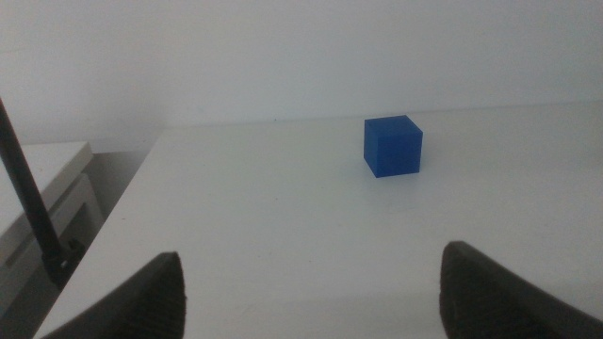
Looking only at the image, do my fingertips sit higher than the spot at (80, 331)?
Yes.
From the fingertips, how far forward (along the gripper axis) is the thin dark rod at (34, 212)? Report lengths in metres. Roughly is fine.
0.31 metres.
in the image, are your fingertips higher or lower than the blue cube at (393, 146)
Lower.
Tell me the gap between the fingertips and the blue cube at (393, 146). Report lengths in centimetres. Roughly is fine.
36 centimetres.
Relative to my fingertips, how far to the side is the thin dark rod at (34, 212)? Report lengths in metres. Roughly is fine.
Left: 0.29 metres.
